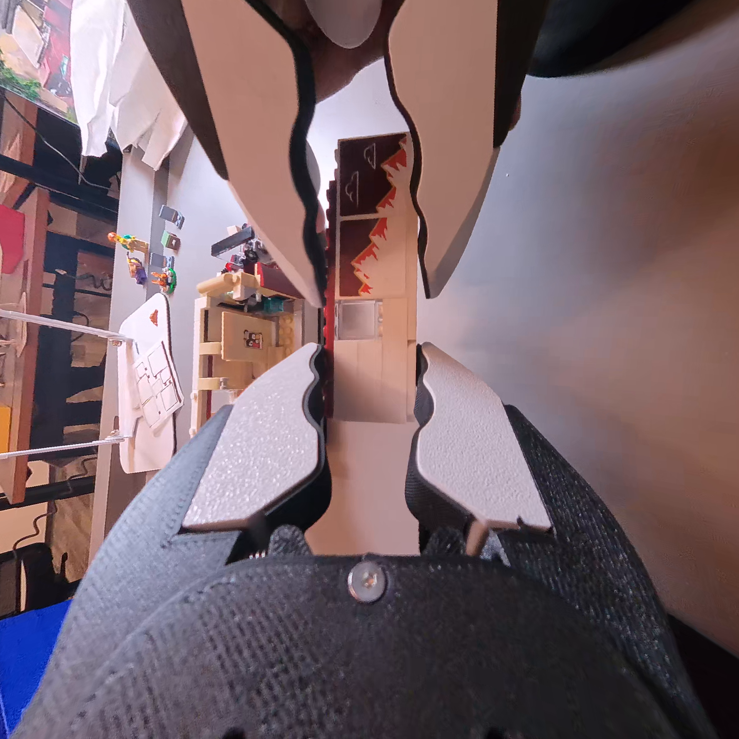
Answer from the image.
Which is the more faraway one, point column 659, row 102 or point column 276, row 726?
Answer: point column 659, row 102
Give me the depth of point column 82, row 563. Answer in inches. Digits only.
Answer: 105.6
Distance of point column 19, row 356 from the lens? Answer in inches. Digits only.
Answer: 47.1
